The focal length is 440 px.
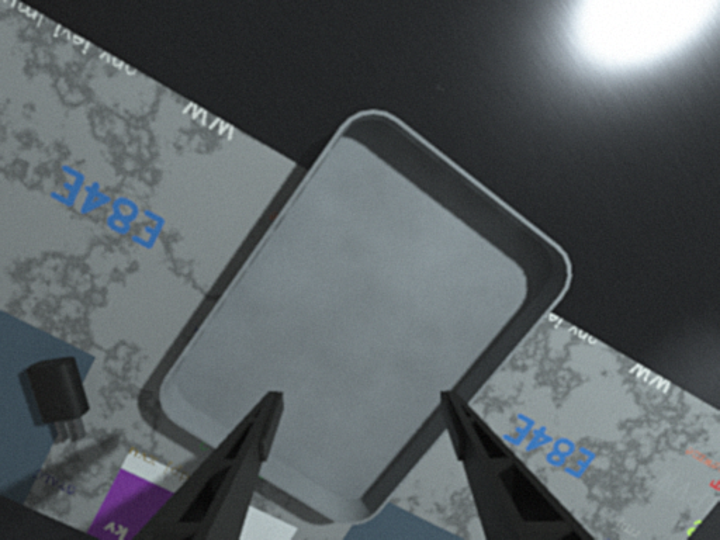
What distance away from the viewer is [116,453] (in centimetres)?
31.7

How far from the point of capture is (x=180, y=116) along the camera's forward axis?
27.1 centimetres

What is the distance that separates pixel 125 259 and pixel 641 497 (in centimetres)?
41.6

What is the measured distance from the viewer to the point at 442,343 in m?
0.302

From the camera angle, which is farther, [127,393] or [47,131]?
[127,393]

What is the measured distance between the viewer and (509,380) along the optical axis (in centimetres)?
31.2

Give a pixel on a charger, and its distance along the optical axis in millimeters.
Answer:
(59, 394), 290 millimeters

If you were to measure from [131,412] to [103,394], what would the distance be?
2.3 cm

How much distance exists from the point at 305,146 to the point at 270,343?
134 millimetres

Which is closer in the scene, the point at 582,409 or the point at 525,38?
the point at 525,38

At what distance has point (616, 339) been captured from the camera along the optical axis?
308 millimetres

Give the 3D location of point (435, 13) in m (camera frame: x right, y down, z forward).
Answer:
(0.045, -0.155, 0.263)

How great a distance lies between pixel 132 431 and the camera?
1.031 feet

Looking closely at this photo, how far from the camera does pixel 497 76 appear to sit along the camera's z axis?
27.1 cm

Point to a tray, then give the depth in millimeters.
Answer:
(367,317), 297 millimeters

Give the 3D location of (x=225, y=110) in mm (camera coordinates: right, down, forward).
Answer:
(-84, -100, 272)

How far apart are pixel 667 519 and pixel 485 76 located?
1.180ft

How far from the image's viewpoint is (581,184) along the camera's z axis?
0.285 metres
